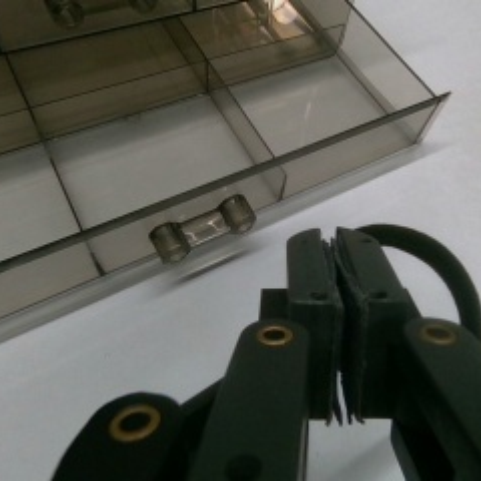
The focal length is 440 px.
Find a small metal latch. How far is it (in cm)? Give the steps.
Position in the image: (177, 235)
Opposite edges: (156, 248), (250, 207)
Apparent size = sqrt((250 - 156)^2 + (248 - 207)^2) = 103 px
True size: about 3.4 cm
Distance from the camera = focal length * true size / apparent size = 440 * 3.4 / 103 = 14.5 cm
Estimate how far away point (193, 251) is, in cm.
16.2
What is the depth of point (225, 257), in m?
0.162
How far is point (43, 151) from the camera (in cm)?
17.5
